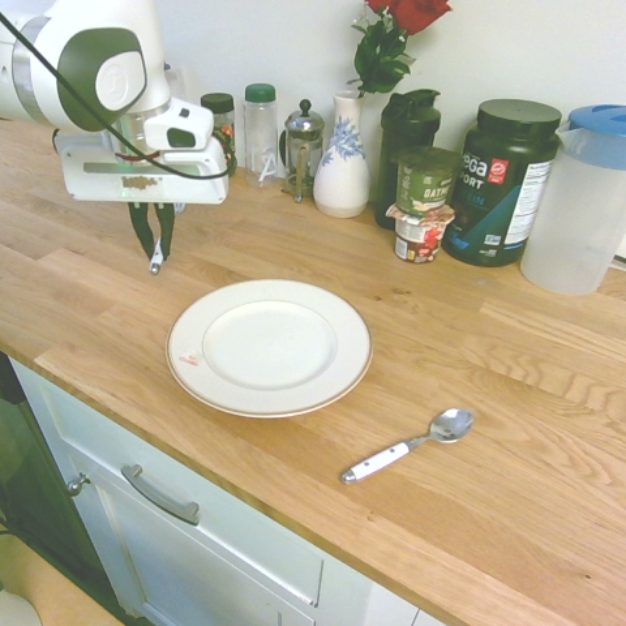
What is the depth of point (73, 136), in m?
0.608
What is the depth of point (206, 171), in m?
0.608
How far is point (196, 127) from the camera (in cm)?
57.8
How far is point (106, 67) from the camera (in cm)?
44.9
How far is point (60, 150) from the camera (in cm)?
62.2
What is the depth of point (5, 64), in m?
0.446
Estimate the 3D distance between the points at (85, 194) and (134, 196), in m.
0.063
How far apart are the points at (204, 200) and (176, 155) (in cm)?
6.8
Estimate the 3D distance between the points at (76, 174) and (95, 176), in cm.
2.4
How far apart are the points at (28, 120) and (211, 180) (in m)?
0.206
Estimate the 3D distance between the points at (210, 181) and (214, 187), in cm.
0.8
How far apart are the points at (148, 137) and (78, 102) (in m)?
0.122
